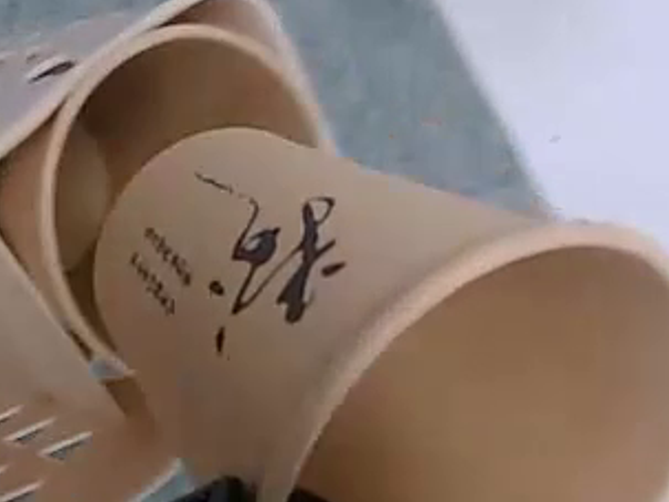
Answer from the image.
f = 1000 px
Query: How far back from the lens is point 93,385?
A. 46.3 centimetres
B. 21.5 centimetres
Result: B
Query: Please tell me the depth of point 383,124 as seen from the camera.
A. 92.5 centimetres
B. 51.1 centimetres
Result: B
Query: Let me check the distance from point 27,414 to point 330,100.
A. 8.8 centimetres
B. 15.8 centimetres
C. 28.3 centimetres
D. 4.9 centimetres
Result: C
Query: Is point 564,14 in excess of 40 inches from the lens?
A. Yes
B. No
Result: B
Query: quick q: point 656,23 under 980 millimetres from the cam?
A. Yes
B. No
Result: A
